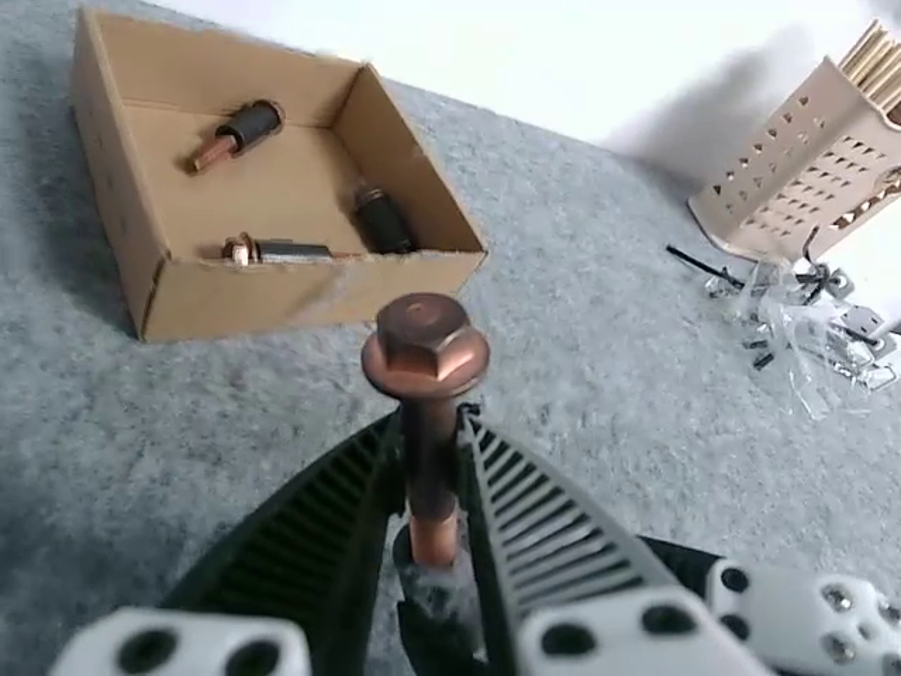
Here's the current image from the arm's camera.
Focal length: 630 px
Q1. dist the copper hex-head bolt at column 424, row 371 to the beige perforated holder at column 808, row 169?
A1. 54.0 cm.

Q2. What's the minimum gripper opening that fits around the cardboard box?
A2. 15.4 cm.

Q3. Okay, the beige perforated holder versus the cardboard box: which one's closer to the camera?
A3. The cardboard box.

